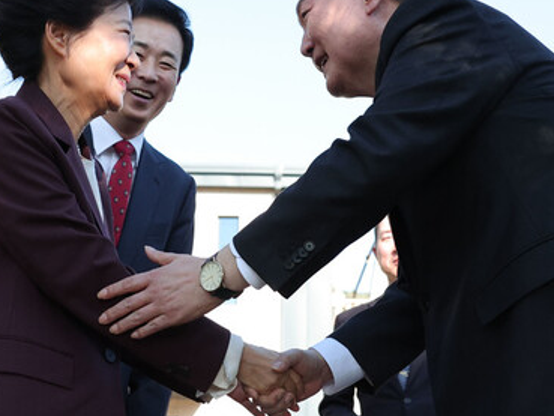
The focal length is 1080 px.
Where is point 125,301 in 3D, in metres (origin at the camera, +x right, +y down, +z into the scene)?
(-0.27, 0.17, 1.91)

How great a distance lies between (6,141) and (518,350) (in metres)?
0.96

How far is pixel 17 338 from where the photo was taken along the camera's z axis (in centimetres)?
176

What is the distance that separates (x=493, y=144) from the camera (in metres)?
1.81

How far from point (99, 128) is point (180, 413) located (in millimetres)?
18028

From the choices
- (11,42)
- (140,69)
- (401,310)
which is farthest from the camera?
(140,69)

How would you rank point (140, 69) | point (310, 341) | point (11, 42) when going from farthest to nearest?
1. point (310, 341)
2. point (140, 69)
3. point (11, 42)

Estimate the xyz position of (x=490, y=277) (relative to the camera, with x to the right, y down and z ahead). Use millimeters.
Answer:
(335, 108, 1714)

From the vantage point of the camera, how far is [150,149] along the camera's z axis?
316 centimetres

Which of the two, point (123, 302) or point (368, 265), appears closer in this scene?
point (123, 302)

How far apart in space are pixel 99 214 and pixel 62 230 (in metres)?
0.28

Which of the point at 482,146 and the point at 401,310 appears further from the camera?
the point at 401,310

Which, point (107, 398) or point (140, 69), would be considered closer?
point (107, 398)

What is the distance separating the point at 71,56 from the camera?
2175mm

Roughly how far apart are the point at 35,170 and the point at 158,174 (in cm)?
117

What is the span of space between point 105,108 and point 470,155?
0.80m

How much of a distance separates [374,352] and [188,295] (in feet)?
2.40

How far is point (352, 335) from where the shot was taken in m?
2.65

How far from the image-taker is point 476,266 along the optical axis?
1.75m

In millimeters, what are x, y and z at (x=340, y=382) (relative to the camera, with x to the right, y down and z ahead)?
(150, 416, 2588)

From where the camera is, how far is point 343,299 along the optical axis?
21478 millimetres

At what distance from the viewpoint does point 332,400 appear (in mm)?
3799

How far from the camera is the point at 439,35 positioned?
1920 mm
